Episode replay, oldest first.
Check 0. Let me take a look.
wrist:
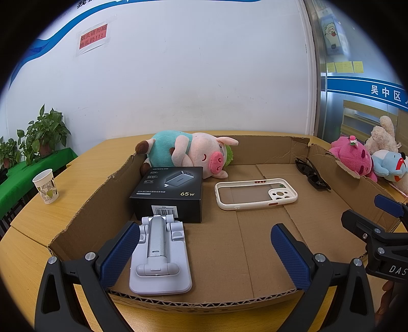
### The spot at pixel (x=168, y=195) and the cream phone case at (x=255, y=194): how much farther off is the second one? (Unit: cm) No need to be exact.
8cm

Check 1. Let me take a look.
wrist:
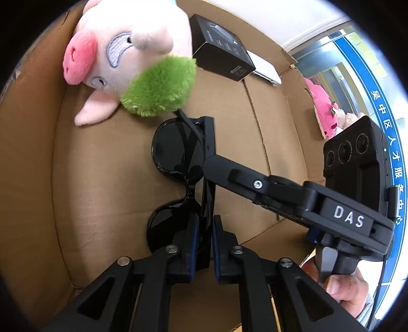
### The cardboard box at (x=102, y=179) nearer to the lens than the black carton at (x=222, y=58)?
yes

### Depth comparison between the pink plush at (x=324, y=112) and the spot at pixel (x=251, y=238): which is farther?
the pink plush at (x=324, y=112)

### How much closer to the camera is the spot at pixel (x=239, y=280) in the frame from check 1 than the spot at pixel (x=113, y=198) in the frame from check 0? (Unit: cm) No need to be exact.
12cm

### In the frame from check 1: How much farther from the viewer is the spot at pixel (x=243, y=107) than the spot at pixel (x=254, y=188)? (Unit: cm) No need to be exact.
12cm

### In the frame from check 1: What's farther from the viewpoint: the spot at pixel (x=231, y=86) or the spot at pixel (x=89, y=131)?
the spot at pixel (x=231, y=86)

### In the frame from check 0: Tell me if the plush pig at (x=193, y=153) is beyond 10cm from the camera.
yes

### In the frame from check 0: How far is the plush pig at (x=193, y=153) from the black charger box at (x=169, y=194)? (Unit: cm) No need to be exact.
11cm

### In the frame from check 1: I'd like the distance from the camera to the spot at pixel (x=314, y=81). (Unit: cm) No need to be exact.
61cm

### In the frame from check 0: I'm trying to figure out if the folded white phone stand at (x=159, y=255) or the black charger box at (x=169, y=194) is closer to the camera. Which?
the folded white phone stand

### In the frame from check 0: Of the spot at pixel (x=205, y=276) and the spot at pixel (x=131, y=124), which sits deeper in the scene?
the spot at pixel (x=131, y=124)

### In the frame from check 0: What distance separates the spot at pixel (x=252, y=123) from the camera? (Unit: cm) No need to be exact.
84cm

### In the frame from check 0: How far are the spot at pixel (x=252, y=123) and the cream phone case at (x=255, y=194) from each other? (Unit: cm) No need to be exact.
67cm

